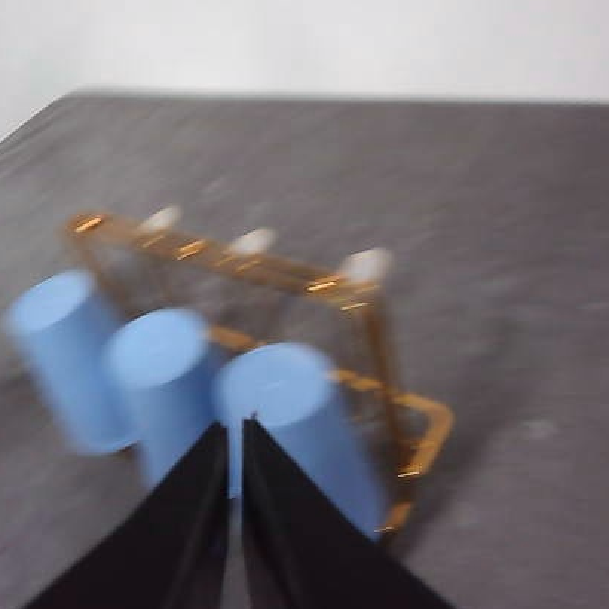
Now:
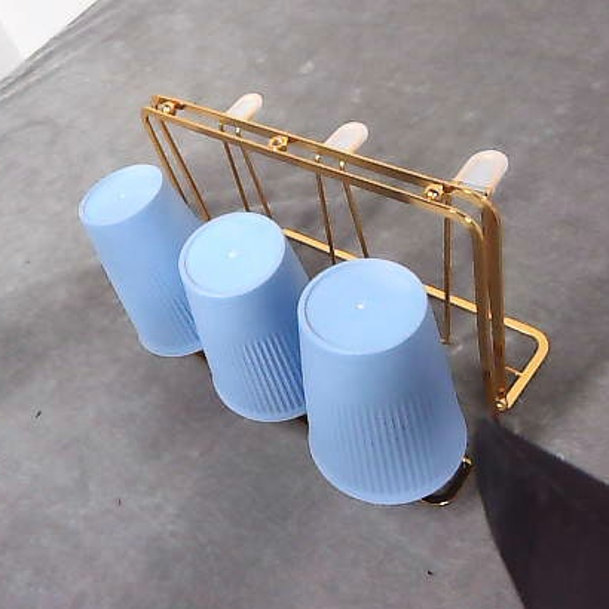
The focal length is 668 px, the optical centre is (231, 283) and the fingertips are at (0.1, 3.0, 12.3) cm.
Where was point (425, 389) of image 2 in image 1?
[339, 460]
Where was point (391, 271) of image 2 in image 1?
[300, 351]
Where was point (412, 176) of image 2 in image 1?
[309, 273]
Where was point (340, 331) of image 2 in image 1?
[259, 406]
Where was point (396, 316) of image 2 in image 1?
[306, 390]
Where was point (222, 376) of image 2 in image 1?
[157, 459]
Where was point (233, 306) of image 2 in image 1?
[163, 391]
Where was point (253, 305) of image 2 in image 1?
[181, 390]
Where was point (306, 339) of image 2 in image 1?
[228, 414]
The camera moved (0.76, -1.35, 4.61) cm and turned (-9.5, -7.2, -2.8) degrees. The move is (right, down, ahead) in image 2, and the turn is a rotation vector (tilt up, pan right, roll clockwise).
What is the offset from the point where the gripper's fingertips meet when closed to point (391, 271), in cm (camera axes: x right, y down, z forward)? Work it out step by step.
Match in image 1: (300, 351)
Lens distortion: small
Without the rotation = (300, 351) rotated by (9.5, 7.2, 2.8) degrees = (385, 246)
Disparity in y = 246 - 271 = -25 px
Pixels from centre = 246 - 283 = -37 px
Depth = (focal length * move down - pixels from centre * move ahead) / disparity = (668 * (-1.35) - (-37) * 4.61) / (-25) = (-901.8 - (-170.57)) / (-25) = -731.23 / (-25) = 29.2 cm
Right of the camera = (x - centre x) * depth / focal length = (391 - 231) * 29.2 / 668 = 7.0 cm
Down from the camera = (y - centre y) * depth / focal length = (271 - 283) * 29.2 / 668 = -0.5 cm
Offset = (right, down, depth) - fingertips = (7.0, -0.5, 29.2) - (0.1, 3.0, 12.3) = (6.9, -3.5, 16.9) cm
Between the fingers? no
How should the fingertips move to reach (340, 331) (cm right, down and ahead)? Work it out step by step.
Match in image 1: (259, 406)
Lens distortion: small
Without the rotation = (259, 406) rotated by (9.5, 7.2, 2.8) degrees = (340, 298)
Disparity in y = 298 - 331 = -33 px
Pixels from centre = 298 - 283 = 15 px
Depth = (focal length * move down - pixels from centre * move ahead) / disparity = (668 * (-1.35) - 15 * 4.61) / (-33) = (-901.8 - 69.15) / (-33) = -970.95 / (-33) = 29.4 cm
Right of the camera = (x - centre x) * depth / focal length = (340 - 231) * 29.4 / 668 = 4.8 cm
Down from the camera = (y - centre y) * depth / focal length = (331 - 283) * 29.4 / 668 = 2.1 cm
Offset = (right, down, depth) - fingertips = (4.8, 2.1, 29.4) - (0.1, 3.0, 12.3) = (4.7, -0.9, 17.1) cm
Between the fingers? no
